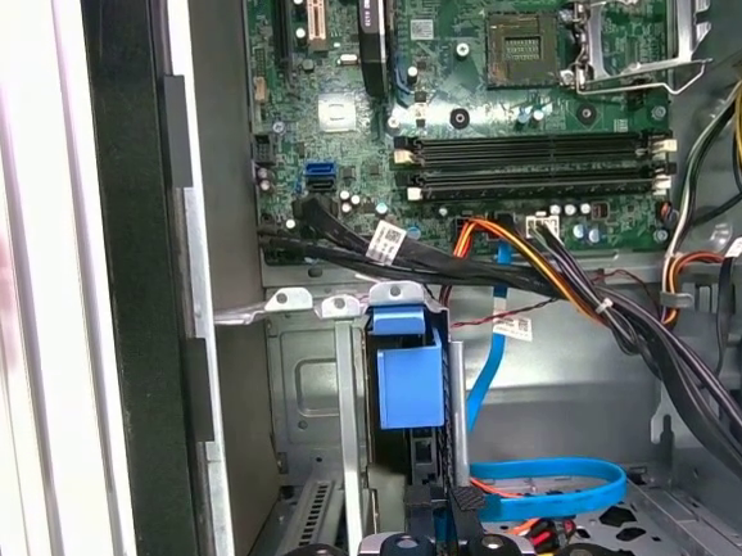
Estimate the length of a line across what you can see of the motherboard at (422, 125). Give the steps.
Physical span ≈ 24.4 cm
Edge pixels: (252, 125), (668, 125)
Span in the image = 668 − 252 = 416 px
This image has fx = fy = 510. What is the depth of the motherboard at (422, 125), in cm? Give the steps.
Depth = focal length × physical span ÷ span in the image = 510 × 24.4 ÷ 416 = 29.9 cm
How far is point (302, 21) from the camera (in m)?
0.284
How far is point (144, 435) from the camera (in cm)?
14.7
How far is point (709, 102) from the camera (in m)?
0.307
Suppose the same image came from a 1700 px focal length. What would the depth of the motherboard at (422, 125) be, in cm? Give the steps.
Depth = focal length × physical span ÷ span in the image = 1700 × 24.4 ÷ 416 = 99.7 cm
